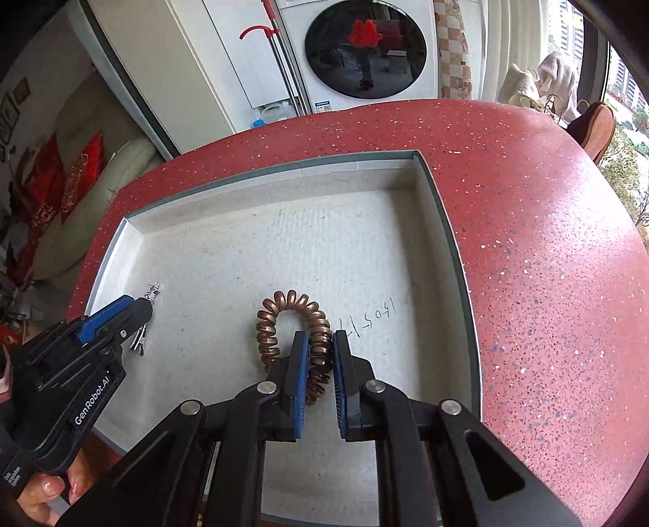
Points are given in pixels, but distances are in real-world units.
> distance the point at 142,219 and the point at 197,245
The vector from the point at 142,219 to the point at 197,245 has a length of 9.1 centimeters.
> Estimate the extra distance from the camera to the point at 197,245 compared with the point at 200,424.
From the viewpoint, the point at 197,245 is farther than the point at 200,424 by approximately 13.9 centimeters.
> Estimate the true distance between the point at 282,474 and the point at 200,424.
The 3D distance between the point at 282,474 and the point at 200,424 comes to 8.1 centimeters.
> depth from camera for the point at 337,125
The point at 337,125 is at a depth of 24.3 centimeters.
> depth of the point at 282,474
In this image, the depth of the point at 282,474 is roughly 10.3 centimeters.
